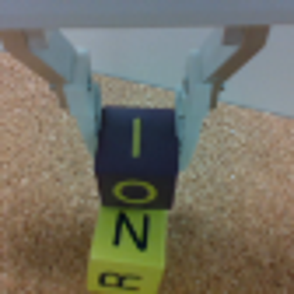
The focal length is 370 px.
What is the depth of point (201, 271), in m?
0.20
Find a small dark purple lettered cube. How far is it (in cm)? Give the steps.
Position in the image: (141, 155)
Edges: (96, 157), (176, 157)
Span in the image = 176 − 96 = 80 px
Actual span ≈ 3.7 cm
Distance from the camera = focal length × actual span / span in the image = 370 × 3.7 / 80 = 17.1 cm
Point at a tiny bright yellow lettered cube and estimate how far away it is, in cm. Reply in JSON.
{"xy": [127, 246], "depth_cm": 17.0}
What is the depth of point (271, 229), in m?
0.23
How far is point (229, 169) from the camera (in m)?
0.26
